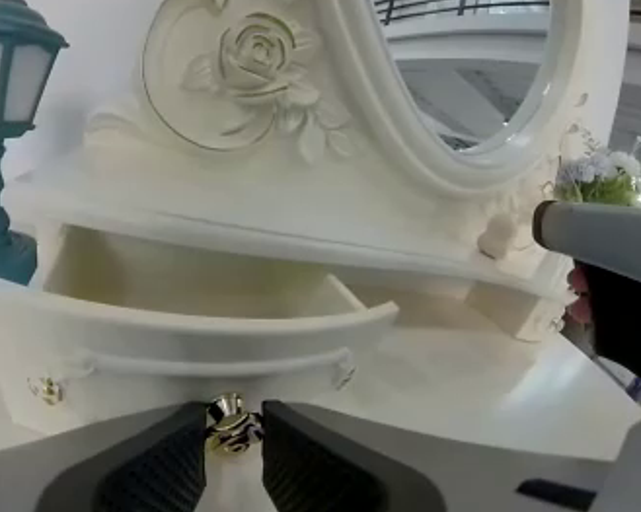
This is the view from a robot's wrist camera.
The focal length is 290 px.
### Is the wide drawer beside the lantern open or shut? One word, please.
Open

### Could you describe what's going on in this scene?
A cream-coloured vanity with carved roses and an oval mirror fills the view, with a teal lantern on the left and some flowers on the right. A wide curved drawer has been pulled out, and a gripper's dark jaws are at a golden knob near the bottom. Another grey and black device, with fingertips showing beside it, comes in from the right.

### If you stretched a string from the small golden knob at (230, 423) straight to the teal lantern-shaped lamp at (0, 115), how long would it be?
19.1 cm

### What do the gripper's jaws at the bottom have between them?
They have a shiny golden knob between them.

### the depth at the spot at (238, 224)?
12.2 cm

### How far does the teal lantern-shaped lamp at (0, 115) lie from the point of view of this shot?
8.5 cm

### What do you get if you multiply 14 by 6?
Multiplying 14 by 6 gives 84.

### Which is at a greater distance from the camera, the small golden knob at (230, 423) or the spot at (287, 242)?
the spot at (287, 242)

